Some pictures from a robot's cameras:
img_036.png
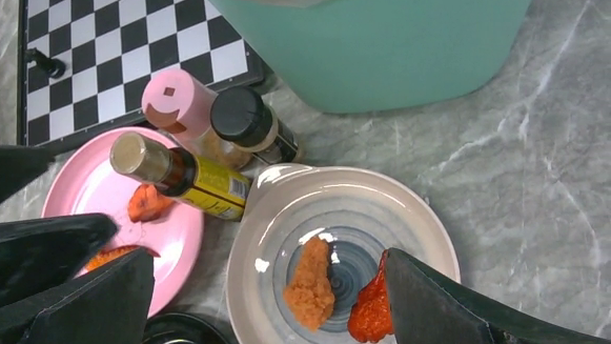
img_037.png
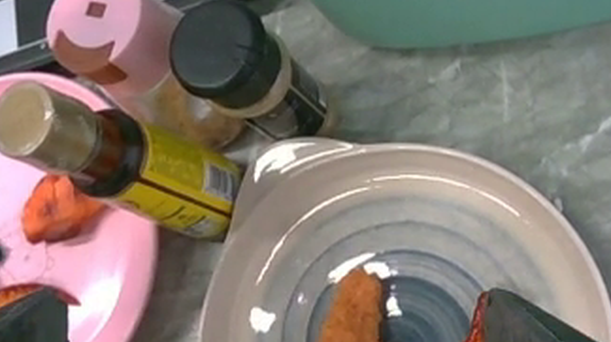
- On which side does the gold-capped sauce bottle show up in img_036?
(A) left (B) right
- A
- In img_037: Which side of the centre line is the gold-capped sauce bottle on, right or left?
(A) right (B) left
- B
